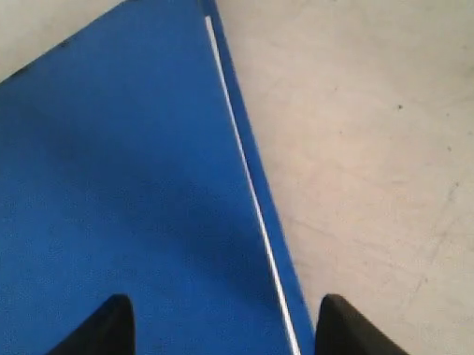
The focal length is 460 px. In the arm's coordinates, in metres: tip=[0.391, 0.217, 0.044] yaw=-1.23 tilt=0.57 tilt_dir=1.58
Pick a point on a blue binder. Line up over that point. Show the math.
Blue binder: pixel (89, 181)
Where the gripper would land: (269, 294)
Offset right in the image: about -0.079 m
Offset up in the image: about 0.029 m
Image right, in the arm's axes = (cos(yaw), sin(yaw)) = (cos(-1.23), sin(-1.23)) = (0.334, -0.942)
Image up, in the arm's axes = (-sin(yaw), cos(yaw)) = (0.942, 0.334)
Move = offset right * image right + offset up * image up = -0.079 * (0.334, -0.942) + 0.029 * (0.942, 0.334) = (0.001, 0.084) m
New position = tip + move = (0.391, 0.217) + (0.001, 0.084) = (0.392, 0.301) m
Length of the move = sqrt(0.001^2 + 0.084^2) = 0.084 m
Lined up before moving (within 0.02 m)? 0.084 >= 0.02, so no
